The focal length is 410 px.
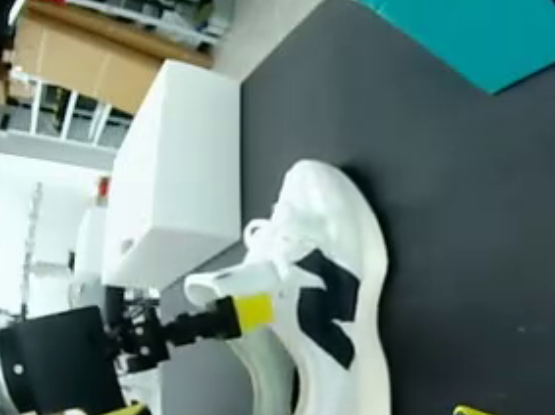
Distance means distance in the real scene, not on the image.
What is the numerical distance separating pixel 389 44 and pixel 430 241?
0.755 feet

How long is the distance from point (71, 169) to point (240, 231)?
487.2 cm

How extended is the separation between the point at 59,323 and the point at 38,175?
17.088 ft

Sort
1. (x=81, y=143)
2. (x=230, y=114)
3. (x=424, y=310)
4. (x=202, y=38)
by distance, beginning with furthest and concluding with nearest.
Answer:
(x=81, y=143) > (x=202, y=38) > (x=230, y=114) > (x=424, y=310)

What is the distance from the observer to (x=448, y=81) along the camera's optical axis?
1.126 ft

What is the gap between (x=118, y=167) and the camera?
2.924ft

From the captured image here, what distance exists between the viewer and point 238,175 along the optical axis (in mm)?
652

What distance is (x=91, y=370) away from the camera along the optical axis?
0.757ft

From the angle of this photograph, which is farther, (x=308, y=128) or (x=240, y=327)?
(x=308, y=128)

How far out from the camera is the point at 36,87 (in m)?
3.930

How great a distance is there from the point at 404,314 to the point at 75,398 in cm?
26.7

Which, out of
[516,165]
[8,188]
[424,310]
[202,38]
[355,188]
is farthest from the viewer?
[8,188]

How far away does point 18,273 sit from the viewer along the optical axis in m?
4.039

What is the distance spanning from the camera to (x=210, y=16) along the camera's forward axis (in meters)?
3.215

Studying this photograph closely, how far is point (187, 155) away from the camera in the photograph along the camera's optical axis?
0.608 meters

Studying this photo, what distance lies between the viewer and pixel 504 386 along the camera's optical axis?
23.9 cm

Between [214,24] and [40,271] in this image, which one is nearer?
[214,24]

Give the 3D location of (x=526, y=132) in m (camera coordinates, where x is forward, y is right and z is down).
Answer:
(0.269, 0.184, -0.063)

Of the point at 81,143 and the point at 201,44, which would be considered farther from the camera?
the point at 81,143

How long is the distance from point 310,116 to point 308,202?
0.174m

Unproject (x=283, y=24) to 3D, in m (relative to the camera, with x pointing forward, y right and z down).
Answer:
(2.454, 0.022, -1.166)

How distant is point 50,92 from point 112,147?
1.144 meters

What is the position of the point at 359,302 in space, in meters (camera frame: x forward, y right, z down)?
(0.346, 0.071, 0.081)
